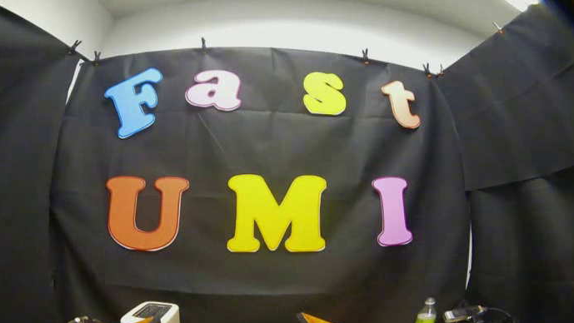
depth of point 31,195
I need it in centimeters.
It's 57.3 centimetres away.
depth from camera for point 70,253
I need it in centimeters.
The depth is 64.2 centimetres.
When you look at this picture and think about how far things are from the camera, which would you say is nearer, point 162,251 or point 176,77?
Point 162,251 is nearer the lens.
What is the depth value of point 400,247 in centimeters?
It's about 85.1 centimetres away.
